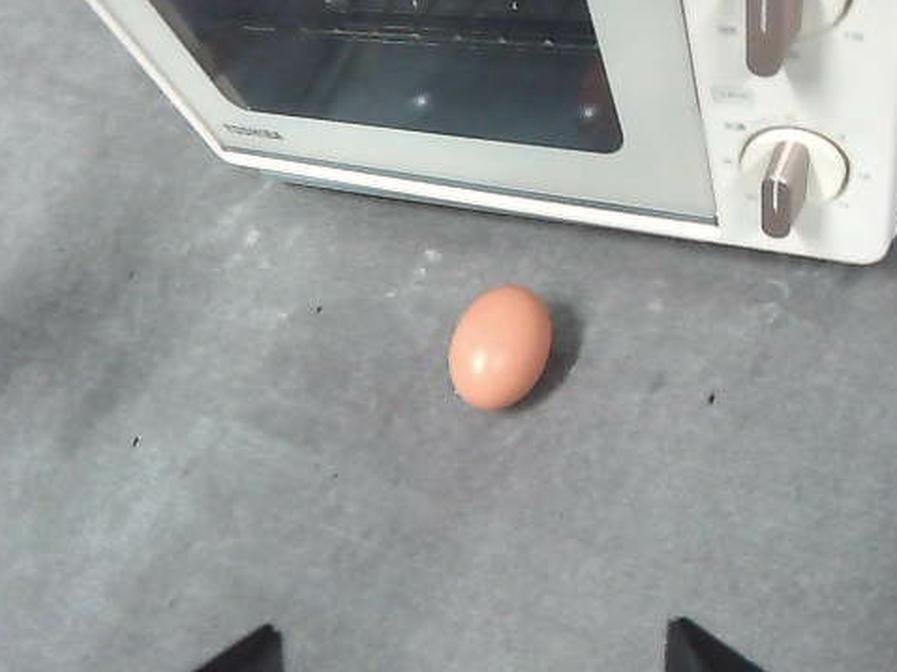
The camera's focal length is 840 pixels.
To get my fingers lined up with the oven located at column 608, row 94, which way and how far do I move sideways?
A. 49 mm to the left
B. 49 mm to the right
B
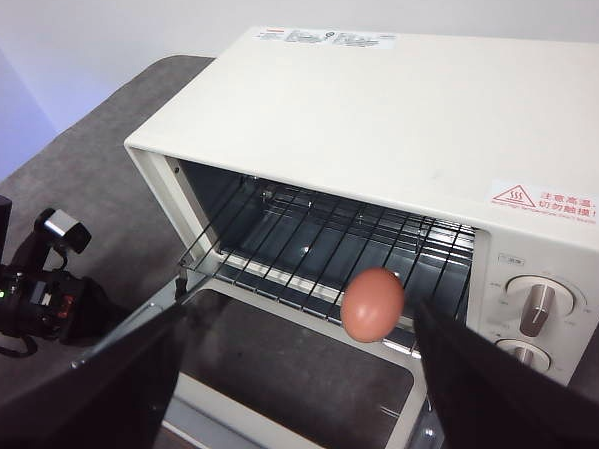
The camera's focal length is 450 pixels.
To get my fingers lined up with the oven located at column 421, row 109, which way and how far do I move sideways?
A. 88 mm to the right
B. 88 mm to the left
A
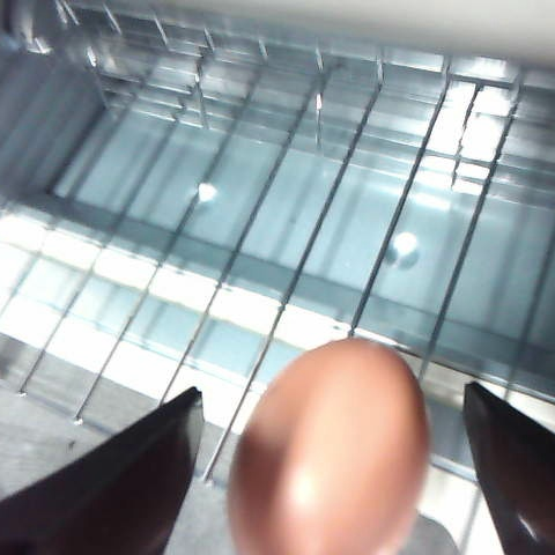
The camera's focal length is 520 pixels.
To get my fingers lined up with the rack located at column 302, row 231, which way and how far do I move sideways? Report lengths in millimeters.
15 mm to the left
